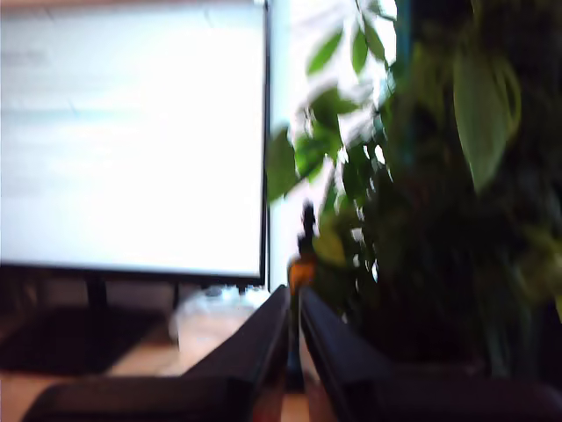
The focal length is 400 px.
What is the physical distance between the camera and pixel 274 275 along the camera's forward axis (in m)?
0.568

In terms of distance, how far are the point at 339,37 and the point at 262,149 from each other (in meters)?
0.214

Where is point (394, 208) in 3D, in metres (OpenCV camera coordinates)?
(0.107, -0.002, 0.394)

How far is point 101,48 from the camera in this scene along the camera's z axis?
0.459 meters

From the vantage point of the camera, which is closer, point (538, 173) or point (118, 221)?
point (538, 173)

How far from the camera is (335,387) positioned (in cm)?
7.8

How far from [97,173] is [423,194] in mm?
359

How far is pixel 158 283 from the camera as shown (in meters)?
0.465

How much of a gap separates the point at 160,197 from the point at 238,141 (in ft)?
0.363

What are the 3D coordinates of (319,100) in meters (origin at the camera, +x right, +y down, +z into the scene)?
(0.039, -0.129, 0.467)

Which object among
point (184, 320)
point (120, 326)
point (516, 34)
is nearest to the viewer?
point (516, 34)

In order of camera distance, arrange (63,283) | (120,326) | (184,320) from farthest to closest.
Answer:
(63,283) > (120,326) > (184,320)

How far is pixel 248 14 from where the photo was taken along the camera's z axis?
43.8cm

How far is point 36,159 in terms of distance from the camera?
47.1cm

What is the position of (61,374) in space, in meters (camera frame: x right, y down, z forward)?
(-0.258, 0.189, 0.461)

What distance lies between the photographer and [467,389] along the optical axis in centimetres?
5.5

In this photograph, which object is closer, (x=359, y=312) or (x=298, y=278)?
(x=359, y=312)

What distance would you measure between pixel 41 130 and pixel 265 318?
1.558 ft

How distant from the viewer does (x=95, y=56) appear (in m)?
0.460

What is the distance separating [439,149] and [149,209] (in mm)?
322

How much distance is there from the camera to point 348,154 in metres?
0.523

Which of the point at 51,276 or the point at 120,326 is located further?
the point at 120,326

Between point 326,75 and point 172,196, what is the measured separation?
0.266m
